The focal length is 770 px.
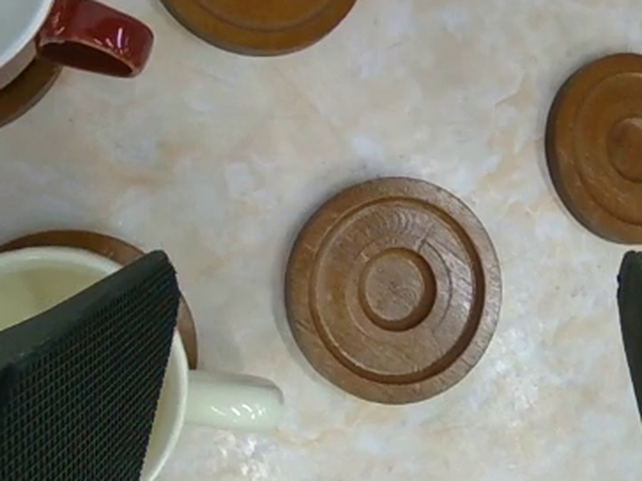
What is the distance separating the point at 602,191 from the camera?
406 millimetres

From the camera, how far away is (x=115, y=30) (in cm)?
27.7

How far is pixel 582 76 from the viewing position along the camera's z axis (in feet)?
1.33

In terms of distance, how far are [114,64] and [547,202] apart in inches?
9.30

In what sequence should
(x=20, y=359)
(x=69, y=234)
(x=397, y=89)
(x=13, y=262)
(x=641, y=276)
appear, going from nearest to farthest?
(x=20, y=359), (x=641, y=276), (x=13, y=262), (x=69, y=234), (x=397, y=89)

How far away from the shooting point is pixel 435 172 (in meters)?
0.39

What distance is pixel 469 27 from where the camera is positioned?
15.76 inches

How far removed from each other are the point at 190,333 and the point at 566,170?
211 millimetres

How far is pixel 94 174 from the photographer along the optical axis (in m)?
0.35

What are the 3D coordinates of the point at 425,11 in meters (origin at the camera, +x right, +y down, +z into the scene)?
(0.056, -0.122, 0.394)

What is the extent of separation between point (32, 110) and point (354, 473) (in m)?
0.22

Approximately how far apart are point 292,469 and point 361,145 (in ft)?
0.52

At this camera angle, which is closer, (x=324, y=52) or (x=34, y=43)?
(x=34, y=43)

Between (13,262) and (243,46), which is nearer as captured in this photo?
(13,262)

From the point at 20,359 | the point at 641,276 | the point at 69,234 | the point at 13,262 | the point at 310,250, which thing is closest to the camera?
the point at 20,359

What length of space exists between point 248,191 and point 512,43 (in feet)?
0.55

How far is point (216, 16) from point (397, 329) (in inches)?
6.80

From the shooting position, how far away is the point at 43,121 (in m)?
0.35

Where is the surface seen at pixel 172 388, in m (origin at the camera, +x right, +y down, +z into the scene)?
(-0.048, 0.048, 0.263)

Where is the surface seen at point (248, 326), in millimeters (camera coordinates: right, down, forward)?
(-33, 39, 365)

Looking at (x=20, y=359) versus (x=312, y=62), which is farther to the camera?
(x=312, y=62)

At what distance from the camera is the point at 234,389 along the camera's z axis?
0.28 m

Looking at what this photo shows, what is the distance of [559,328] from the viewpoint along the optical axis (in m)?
0.41
